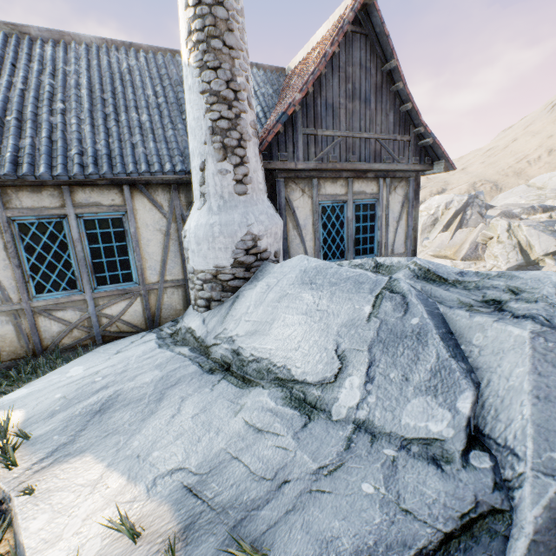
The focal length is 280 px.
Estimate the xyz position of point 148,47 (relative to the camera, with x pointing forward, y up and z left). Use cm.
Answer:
(621, 515, 290)

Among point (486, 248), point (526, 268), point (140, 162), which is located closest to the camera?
point (140, 162)

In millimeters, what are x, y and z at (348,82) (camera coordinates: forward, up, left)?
(5305, 3738, -1351)

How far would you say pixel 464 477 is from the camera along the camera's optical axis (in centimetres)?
178

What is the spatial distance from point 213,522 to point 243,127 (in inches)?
179

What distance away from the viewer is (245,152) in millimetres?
4281

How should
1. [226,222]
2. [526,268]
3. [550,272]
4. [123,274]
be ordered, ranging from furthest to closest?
[526,268] > [123,274] > [226,222] > [550,272]

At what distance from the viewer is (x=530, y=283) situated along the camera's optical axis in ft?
8.57

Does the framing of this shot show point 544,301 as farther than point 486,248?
No

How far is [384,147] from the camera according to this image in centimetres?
590

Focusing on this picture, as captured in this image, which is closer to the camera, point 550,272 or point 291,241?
point 550,272

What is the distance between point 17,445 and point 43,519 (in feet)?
3.16

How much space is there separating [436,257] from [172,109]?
28907 millimetres

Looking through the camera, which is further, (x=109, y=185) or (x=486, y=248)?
(x=486, y=248)

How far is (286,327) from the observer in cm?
324

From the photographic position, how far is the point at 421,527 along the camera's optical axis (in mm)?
1630

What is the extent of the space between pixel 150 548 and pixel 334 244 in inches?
209

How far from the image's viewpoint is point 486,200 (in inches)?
1591

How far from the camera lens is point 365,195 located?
20.0ft

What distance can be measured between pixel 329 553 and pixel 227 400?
1.54m

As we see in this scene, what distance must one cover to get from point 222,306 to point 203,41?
3802mm

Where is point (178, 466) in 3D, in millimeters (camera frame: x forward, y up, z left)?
(2213, -1504, 792)

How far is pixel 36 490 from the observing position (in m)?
2.20
